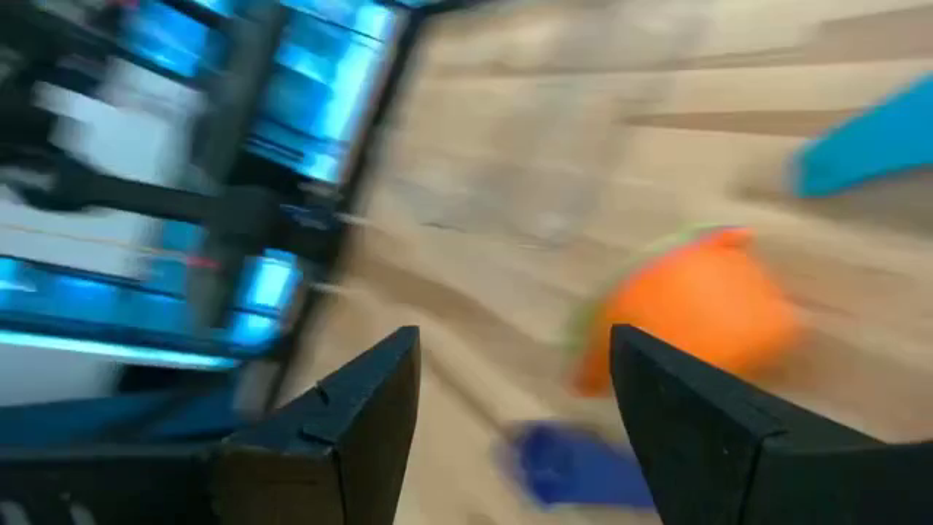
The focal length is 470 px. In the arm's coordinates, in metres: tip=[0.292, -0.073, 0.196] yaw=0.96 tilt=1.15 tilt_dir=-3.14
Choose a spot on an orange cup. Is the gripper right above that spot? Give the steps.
Orange cup: pixel (701, 298)
Where the gripper would land: (838, 427)
Offset right in the picture ≈ -0.013 m
Offset up in the picture ≈ 0.050 m
Picture right, in the arm's axes = (cos(yaw), sin(yaw)) = (cos(0.96), sin(0.96)) = (0.574, 0.819)
Picture up, in the arm's axes = (-sin(yaw), cos(yaw)) = (-0.819, 0.574)
Move = offset right · picture right + offset up · picture up = -0.013 · (0.574, 0.819) + 0.050 · (-0.819, 0.574) = (-0.048, 0.018) m
Goal = tip + move = (0.292, -0.073) + (-0.048, 0.018) = (0.244, -0.055) m
Distance to move = √((-0.048)² + 0.018²) = 0.051 m
Lined up (within 0.02 m)? 0.051 ≥ 0.02, so no
